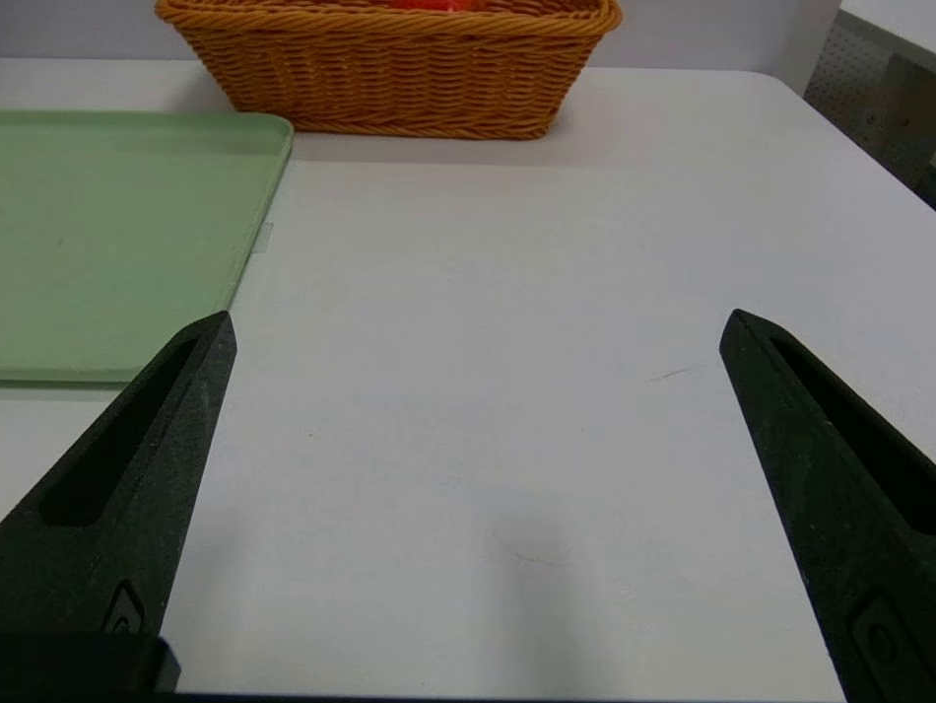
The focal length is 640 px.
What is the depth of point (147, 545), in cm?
8.1
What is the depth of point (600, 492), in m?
0.23
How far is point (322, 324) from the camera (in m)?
0.30
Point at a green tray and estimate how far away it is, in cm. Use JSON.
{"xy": [15, 240], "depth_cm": 34.4}
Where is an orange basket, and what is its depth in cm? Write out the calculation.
Location: (348, 65)
Edge pixels: (209, 69), (580, 69)
Size in the image = 580 - 209 = 371 px
Physical size ≈ 24.3 cm
Depth = focal length × physical size / size in the image = 640 × 24.3 / 371 = 41.9 cm
